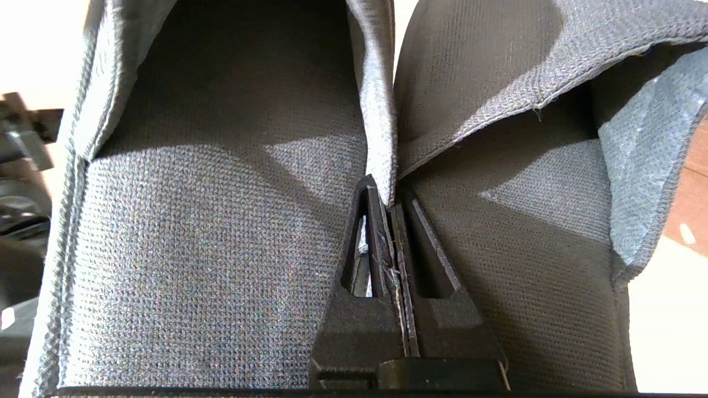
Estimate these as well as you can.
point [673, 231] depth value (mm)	373
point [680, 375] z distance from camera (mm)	369
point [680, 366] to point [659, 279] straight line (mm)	90
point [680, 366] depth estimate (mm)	369
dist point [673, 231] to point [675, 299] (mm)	72
